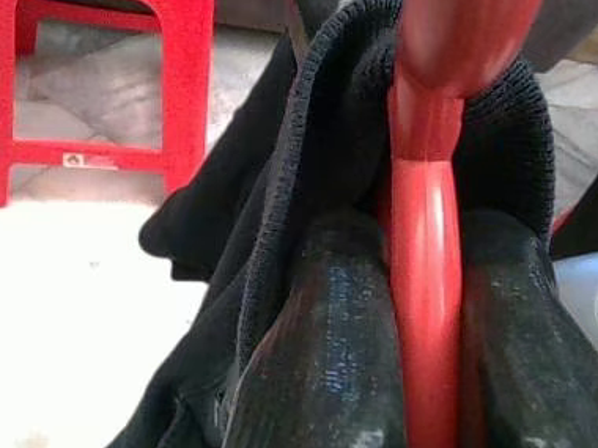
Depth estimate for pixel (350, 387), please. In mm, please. 57 millimetres
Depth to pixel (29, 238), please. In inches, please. 35.9 inches
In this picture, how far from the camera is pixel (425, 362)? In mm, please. 65 millimetres
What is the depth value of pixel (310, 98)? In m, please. 0.084 metres
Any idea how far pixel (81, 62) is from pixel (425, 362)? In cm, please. 116.1 centimetres
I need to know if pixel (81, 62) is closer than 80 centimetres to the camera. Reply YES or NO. NO
